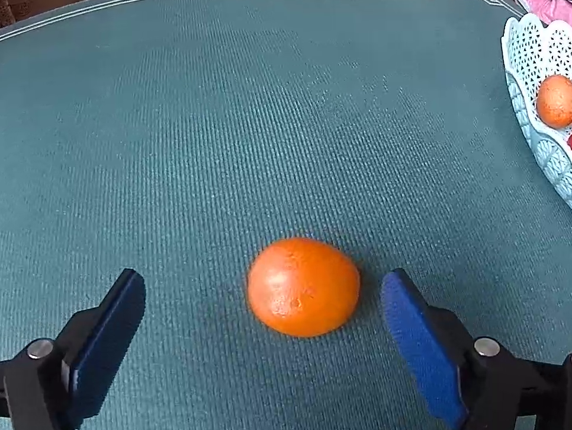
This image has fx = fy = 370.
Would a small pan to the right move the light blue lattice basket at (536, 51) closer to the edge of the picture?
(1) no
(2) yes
(1)

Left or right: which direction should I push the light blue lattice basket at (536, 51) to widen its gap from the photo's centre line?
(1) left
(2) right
(2)

